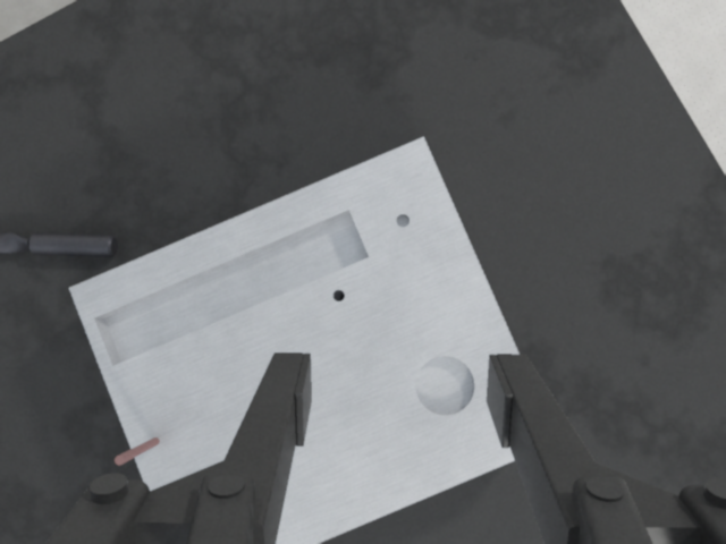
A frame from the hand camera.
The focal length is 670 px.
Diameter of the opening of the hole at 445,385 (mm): 29
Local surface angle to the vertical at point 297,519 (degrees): 90
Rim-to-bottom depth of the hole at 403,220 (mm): 7
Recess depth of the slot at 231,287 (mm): 13
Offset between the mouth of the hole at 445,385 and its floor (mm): 6
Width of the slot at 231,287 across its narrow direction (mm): 27
